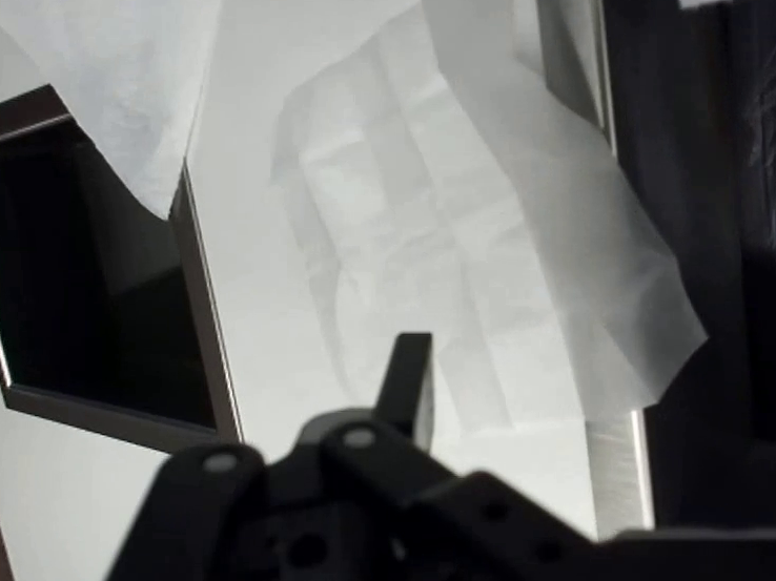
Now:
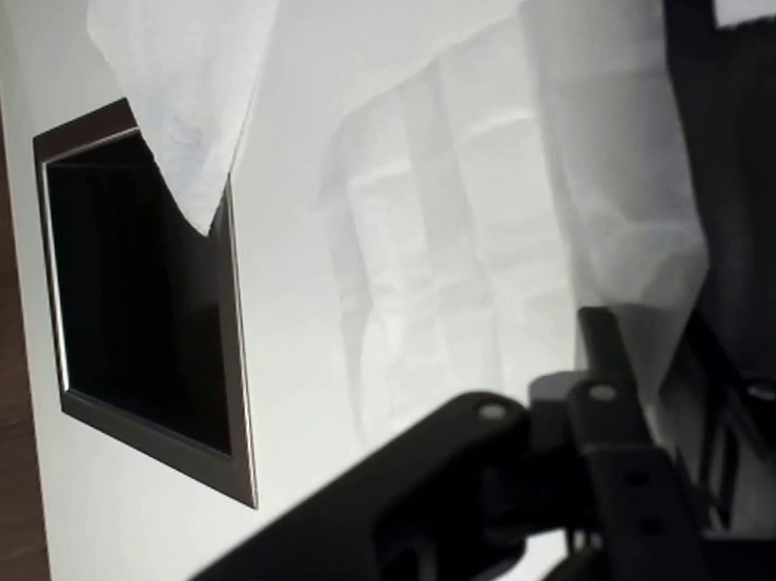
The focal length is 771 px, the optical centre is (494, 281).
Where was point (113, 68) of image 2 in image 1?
[29, 54]
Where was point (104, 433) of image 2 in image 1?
[60, 422]
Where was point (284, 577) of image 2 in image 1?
on the gripper
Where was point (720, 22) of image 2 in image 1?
[683, 4]
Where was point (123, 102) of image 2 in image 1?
[47, 89]
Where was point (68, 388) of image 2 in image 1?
[11, 383]
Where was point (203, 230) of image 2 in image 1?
[162, 214]
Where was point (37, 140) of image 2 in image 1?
out of view
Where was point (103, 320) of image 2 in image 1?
[42, 312]
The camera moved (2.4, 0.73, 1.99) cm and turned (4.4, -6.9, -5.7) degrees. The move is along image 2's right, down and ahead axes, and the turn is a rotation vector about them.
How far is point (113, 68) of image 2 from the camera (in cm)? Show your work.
Same point in image 1: (29, 54)
Lens distortion: small
Corrected for the turn = (29, 54) rotated by (-4.4, 6.9, 5.7) degrees = (175, 92)
Parallax in x = 175 - 113 = 62 px
Pixels from centre = 175 - 494 = -319 px
Depth = (focal length × move right - pixels from centre × move ahead) / parallax = (771 × 2.4 - (-319) × 1.99) / 62 = (1850.4 - (-634.81)) / 62 = 2485.21 / 62 = 40.1 cm
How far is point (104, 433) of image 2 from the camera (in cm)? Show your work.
Same point in image 1: (60, 422)
Lens distortion: small
Corrected for the turn = (60, 422) rotated by (-4.4, 6.9, 5.7) degrees = (156, 436)
Parallax in x = 156 - 104 = 52 px
Pixels from centre = 156 - 494 = -338 px
Depth = (focal length × move right - pixels from centre × move ahead) / parallax = (771 × 2.4 - (-338) × 1.99) / 52 = (1850.4 - (-672.62)) / 52 = 2523.02 / 52 = 48.5 cm
